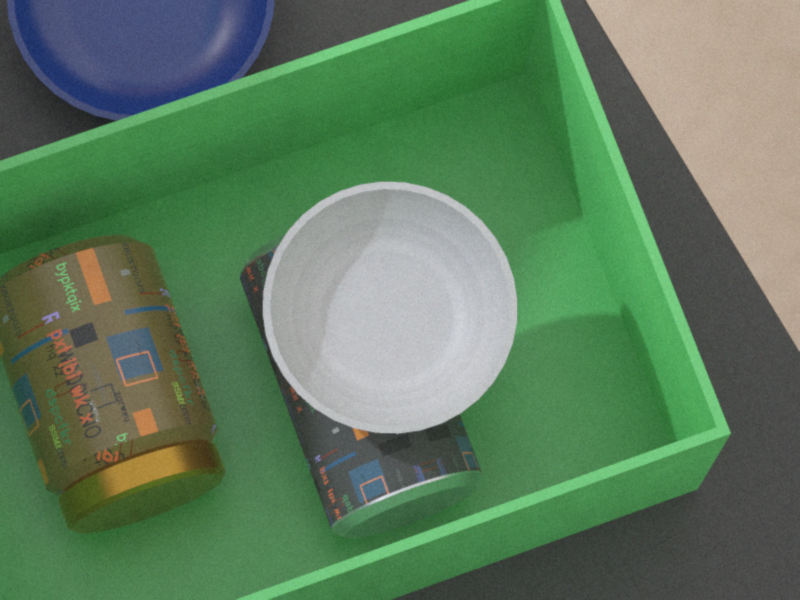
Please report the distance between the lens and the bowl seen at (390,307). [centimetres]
Around 138 centimetres.
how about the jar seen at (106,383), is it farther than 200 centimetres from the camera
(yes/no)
No.
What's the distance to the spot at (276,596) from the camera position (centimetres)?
Around 131 centimetres.
